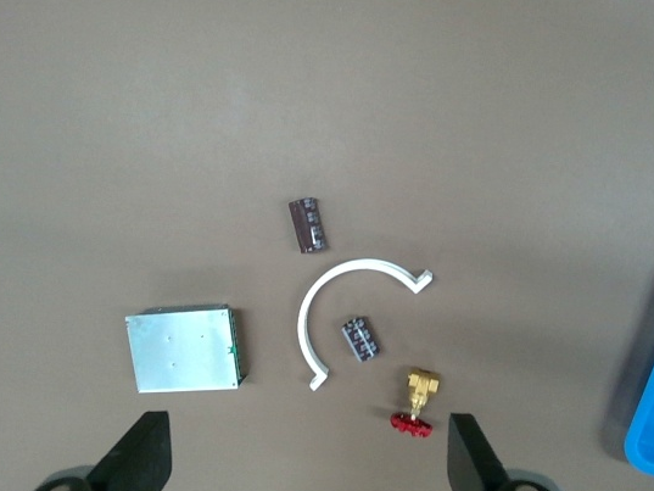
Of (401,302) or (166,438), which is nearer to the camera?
(166,438)

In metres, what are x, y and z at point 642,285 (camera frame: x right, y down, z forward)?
(0.364, 0.046, 0.529)

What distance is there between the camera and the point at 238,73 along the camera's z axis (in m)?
0.559

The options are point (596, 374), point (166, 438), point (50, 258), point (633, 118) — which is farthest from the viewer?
point (50, 258)

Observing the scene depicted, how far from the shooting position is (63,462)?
64.8cm

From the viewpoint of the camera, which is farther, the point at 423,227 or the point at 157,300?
the point at 157,300

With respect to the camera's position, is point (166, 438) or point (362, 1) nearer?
point (166, 438)

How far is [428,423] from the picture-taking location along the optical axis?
1.903ft

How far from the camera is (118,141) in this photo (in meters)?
0.586

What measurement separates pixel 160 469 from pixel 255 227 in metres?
0.446

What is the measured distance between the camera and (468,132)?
21.04 inches

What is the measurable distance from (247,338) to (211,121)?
0.269m

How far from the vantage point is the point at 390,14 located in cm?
53.0

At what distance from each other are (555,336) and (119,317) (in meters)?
0.544

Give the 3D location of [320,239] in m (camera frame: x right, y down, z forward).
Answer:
(-0.007, -0.007, 0.552)

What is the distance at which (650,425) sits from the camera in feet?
1.785

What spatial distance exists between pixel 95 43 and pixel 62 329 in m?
0.363

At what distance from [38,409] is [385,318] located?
491mm

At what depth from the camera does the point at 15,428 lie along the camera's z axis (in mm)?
651

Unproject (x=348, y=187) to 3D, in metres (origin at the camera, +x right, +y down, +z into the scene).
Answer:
(0.026, -0.068, 0.558)

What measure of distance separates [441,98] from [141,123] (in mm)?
356

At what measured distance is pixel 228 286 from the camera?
0.591 m

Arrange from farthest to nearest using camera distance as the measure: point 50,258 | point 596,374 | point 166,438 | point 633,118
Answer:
point 50,258 > point 596,374 > point 633,118 > point 166,438
